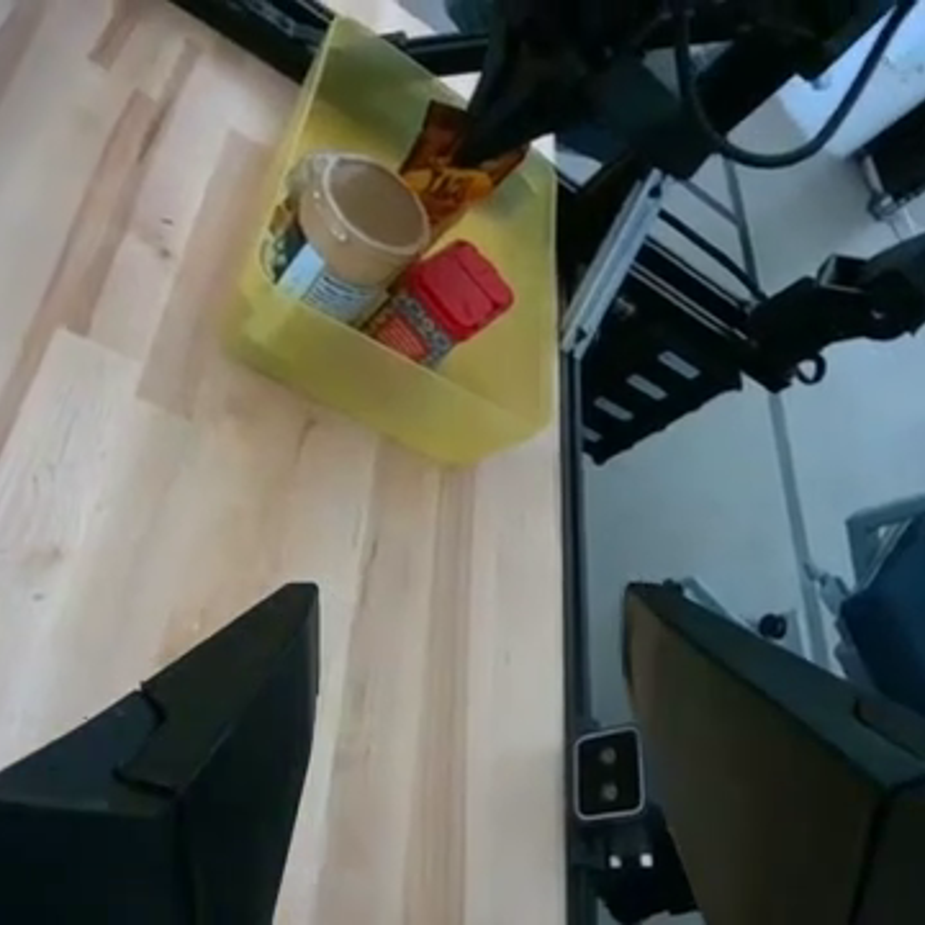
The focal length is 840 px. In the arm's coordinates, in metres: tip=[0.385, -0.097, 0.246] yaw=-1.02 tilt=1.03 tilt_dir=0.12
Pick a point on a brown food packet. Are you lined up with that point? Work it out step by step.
Brown food packet: at (450, 183)
Where the gripper would land if it went straight down: (22, 839)
Gap right in the picture ≈ 0.134 m
Gap up in the picture ≈ 0.342 m
Picture right, in the arm's axes = (cos(yaw), sin(yaw)) = (cos(-1.02), sin(-1.02)) = (0.523, -0.852)
Picture up, in the arm's axes = (-sin(yaw), cos(yaw)) = (0.852, 0.523)
Move = gap right × picture right + gap up × picture up = 0.134 × (0.523, -0.852) + 0.342 × (0.852, 0.523) = (0.361, 0.065) m
New position = tip + move = (0.385, -0.097) + (0.361, 0.065) = (0.746, -0.032) m
Length of the move = √(0.361² + 0.065²) = 0.367 m
Lined up (within 0.02 m)? 0.367 ≥ 0.02, so no
